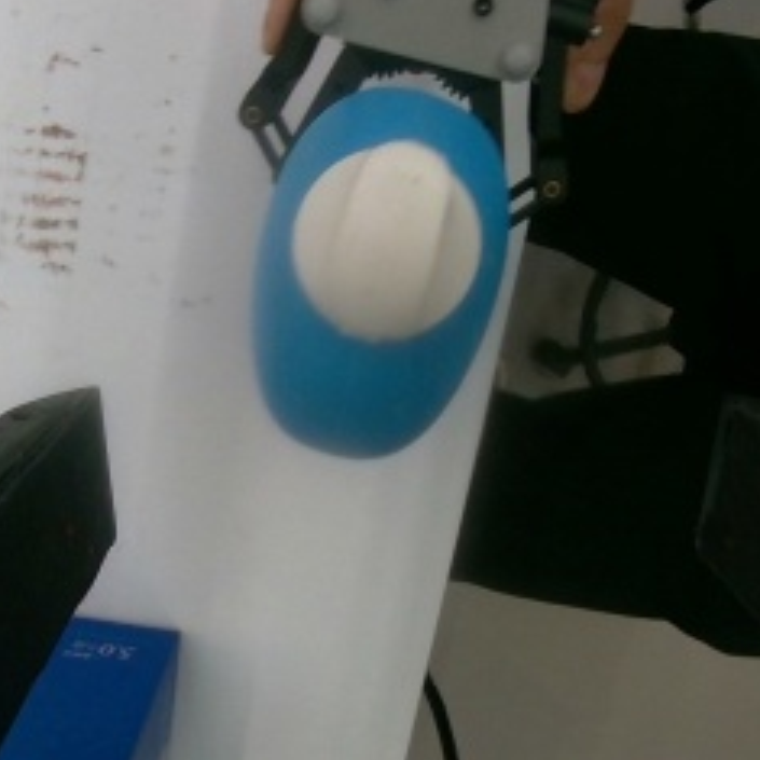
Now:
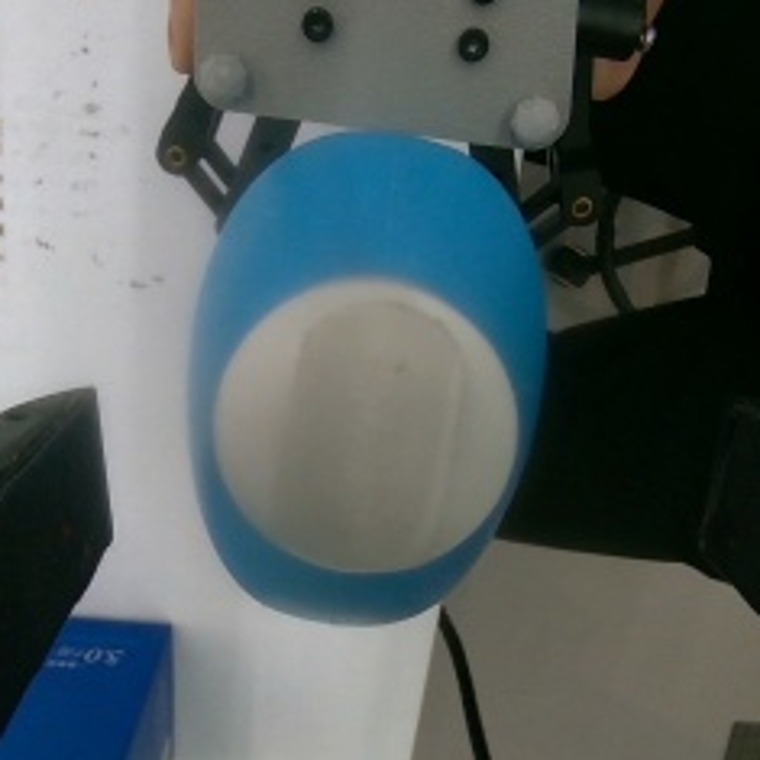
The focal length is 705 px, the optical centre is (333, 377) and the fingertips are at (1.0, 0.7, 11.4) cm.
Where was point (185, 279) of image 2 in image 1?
[230, 300]
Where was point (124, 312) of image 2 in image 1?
[172, 327]
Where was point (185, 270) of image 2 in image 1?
[230, 291]
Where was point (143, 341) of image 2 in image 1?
[185, 354]
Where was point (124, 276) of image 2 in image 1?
[176, 295]
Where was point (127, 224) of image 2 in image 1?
[183, 250]
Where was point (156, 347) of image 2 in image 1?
[196, 361]
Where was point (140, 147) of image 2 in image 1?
[204, 185]
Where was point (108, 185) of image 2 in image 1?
[171, 215]
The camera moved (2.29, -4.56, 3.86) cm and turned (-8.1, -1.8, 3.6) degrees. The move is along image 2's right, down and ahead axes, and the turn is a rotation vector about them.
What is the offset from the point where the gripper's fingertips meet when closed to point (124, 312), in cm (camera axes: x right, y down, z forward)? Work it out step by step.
In image 1: (172, 327)
Lens distortion: small
With the camera's turn undone = (172, 327) rotated by (8.1, 1.8, -3.6) degrees = (186, 236)
Disparity in y = 236 - 312 = -76 px
Pixels from centre = 236 - 377 = -141 px
Depth = (focal length · move down - pixels from centre · move ahead) / disparity = (705 · (-4.56) - (-141) · 3.86) / (-76) = (-3214.8 - (-544.26)) / (-76) = -2670.54 / (-76) = 35.1 cm
Right of the camera = (x - centre x) · depth / focal length = (124 - 333) · 35.1 / 705 = -10.4 cm
Down from the camera = (y - centre y) · depth / focal length = (312 - 377) · 35.1 / 705 = -3.2 cm
Offset = (right, down, depth) - fingertips = (-10.4, -3.2, 35.1) - (1.0, 0.7, 11.4) = (-11.4, -3.9, 23.7) cm
Between the fingers? no
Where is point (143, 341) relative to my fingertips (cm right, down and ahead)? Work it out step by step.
In image 1: (185, 354)
Lens distortion: small
With the camera's turn undone = (185, 354) rotated by (8.1, 1.8, -3.6) degrees = (202, 262)
Disparity in y = 262 - 341 = -79 px
Pixels from centre = 262 - 377 = -115 px
Depth = (focal length · move down - pixels from centre · move ahead) / disparity = (705 · (-4.56) - (-115) · 3.86) / (-79) = (-3214.8 - (-443.9)) / (-79) = -2770.9 / (-79) = 35.1 cm
Right of the camera = (x - centre x) · depth / focal length = (143 - 333) · 35.1 / 705 = -9.5 cm
Down from the camera = (y - centre y) · depth / focal length = (341 - 377) · 35.1 / 705 = -1.8 cm
Offset = (right, down, depth) - fingertips = (-9.5, -1.8, 35.1) - (1.0, 0.7, 11.4) = (-10.5, -2.5, 23.7) cm
Between the fingers? no
